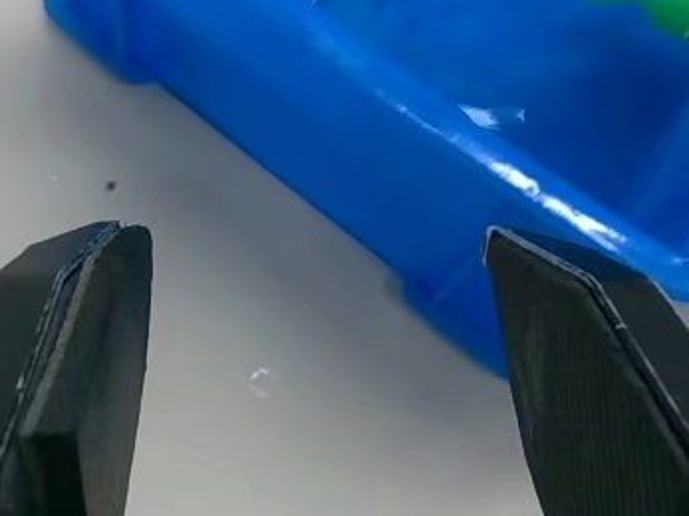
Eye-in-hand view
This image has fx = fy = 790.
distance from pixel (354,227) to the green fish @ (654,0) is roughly 13.2cm
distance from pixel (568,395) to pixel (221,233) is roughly 15.2cm
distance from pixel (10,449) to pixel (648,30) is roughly 24.6cm
